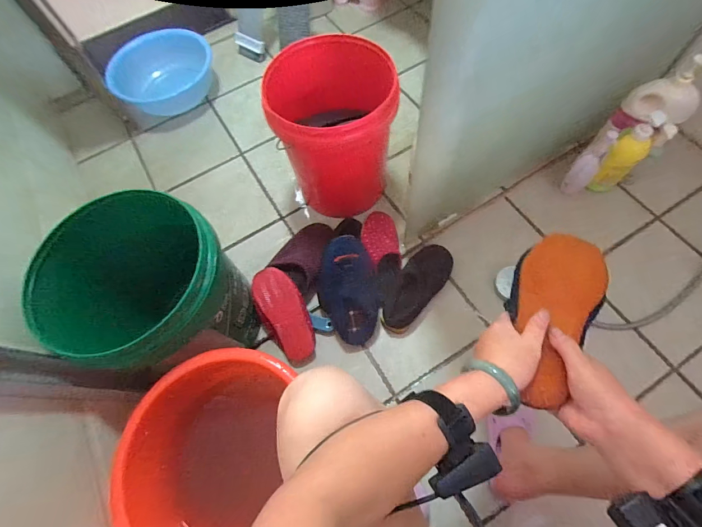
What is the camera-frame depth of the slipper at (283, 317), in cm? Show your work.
Edges: (264, 268), (306, 364)
True span across the line of sight ~ 26.2 cm
Apparent span = sqrt((306 - 264)**2 + (364 - 268)**2) = 105 px
Focal length ~ 340 px
Distance = focal length * true span / apparent span = 340 * 26.2 / 105 = 84.8 cm
